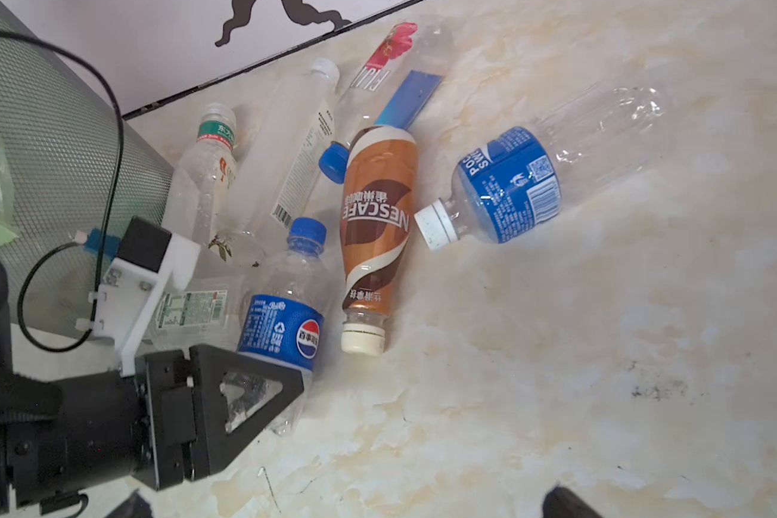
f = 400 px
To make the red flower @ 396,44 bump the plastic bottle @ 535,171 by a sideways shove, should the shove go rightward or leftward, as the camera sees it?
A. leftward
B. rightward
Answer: B. rightward
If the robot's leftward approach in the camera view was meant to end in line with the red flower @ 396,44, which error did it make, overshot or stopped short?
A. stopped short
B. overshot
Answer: B. overshot
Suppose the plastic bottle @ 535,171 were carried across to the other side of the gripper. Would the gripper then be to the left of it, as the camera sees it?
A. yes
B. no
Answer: B. no
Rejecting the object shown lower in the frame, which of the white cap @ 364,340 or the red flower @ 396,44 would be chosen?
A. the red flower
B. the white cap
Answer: A. the red flower
